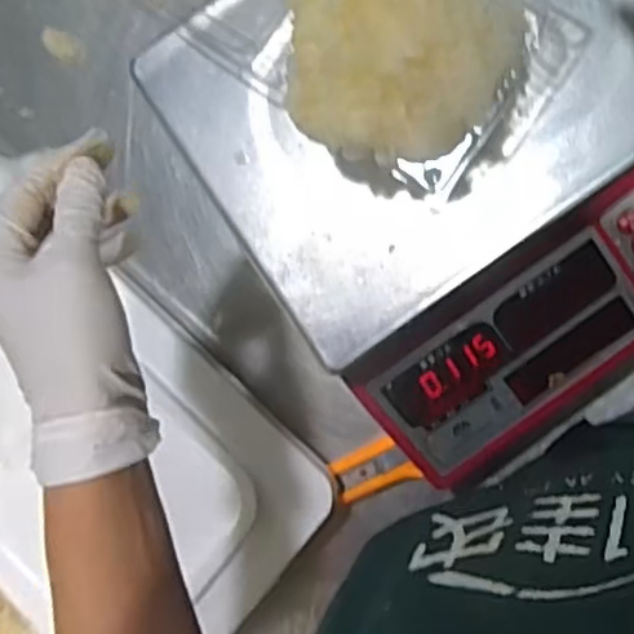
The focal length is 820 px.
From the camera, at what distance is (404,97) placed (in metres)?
0.39

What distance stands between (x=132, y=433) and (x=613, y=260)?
27.2cm

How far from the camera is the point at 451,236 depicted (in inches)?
17.19

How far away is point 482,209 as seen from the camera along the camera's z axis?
1.417 feet

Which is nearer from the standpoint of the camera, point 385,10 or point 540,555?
point 540,555

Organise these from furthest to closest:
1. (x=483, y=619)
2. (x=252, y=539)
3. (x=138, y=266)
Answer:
1. (x=138, y=266)
2. (x=252, y=539)
3. (x=483, y=619)

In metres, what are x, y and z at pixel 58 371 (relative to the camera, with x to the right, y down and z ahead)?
(-0.104, 0.021, 0.364)

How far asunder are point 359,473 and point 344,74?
274 millimetres

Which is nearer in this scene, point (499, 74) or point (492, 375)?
point (499, 74)

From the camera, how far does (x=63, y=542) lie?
14.52 inches

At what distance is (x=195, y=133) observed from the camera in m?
0.48

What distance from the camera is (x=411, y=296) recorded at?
1.451 ft

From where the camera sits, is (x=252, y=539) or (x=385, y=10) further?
(x=252, y=539)

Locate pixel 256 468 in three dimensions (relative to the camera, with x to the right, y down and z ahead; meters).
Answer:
(-0.034, 0.093, 0.538)

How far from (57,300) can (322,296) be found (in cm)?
14.0

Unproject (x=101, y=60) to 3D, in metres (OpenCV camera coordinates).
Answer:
(-0.153, -0.188, 0.613)

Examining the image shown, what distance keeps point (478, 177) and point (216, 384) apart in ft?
0.76

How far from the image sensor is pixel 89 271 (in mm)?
369

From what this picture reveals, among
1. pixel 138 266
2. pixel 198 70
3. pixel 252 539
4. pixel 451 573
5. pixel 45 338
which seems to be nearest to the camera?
pixel 451 573

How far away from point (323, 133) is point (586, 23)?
161mm

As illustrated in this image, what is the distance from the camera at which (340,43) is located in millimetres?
379

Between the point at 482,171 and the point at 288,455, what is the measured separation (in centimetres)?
22.0

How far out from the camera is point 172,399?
1.820 ft
